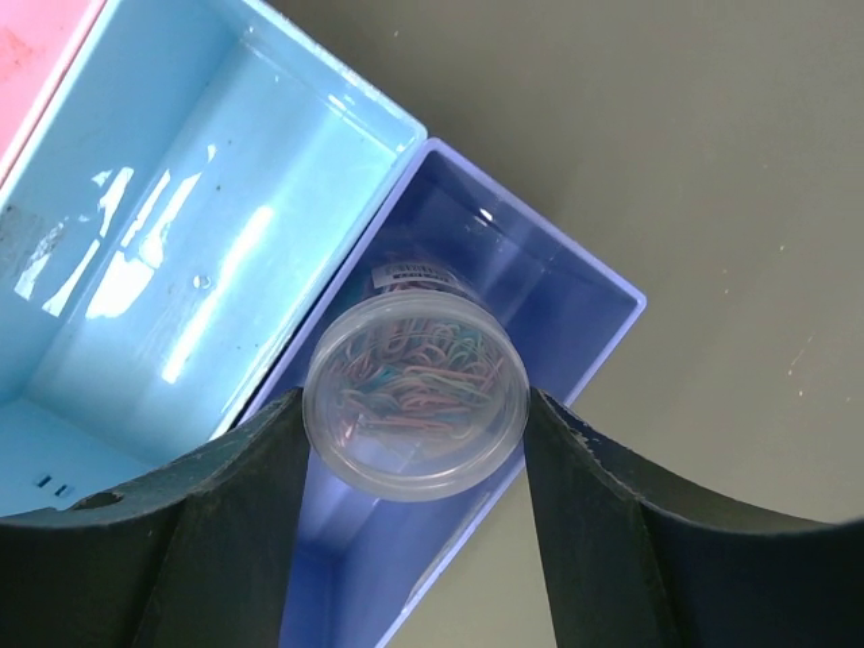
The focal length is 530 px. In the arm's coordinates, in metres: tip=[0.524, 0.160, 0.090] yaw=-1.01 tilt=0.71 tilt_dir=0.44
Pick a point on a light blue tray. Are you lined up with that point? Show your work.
Light blue tray: at (208, 162)
Going straight down, the gripper lands at: (418, 400)
Gap right in the image: about -0.070 m
Gap up in the image: about 0.071 m
Image right, in the arm's axes = (cos(yaw), sin(yaw)) = (cos(-1.01), sin(-1.01)) = (0.532, -0.847)
Image up, in the arm's axes = (-sin(yaw), cos(yaw)) = (0.847, 0.532)
Move = gap right * image right + gap up * image up = -0.070 * (0.532, -0.847) + 0.071 * (0.847, 0.532) = (0.023, 0.097) m
Target = tip + move = (0.524, 0.160) + (0.023, 0.097) = (0.547, 0.257) m
Length of the move = sqrt(0.023^2 + 0.097^2) = 0.100 m
Lined up (within 0.02 m)? 0.100 >= 0.02, so no
